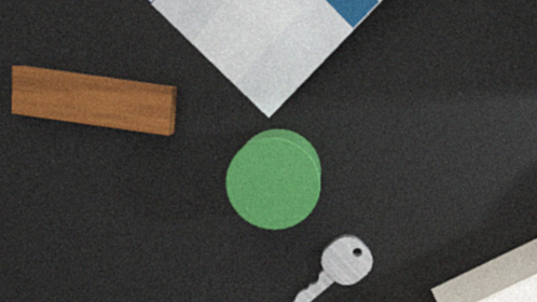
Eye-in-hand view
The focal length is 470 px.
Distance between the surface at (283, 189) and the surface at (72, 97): 89 mm
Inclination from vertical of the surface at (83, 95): 90°
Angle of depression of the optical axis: 77°
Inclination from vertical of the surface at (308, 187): 90°
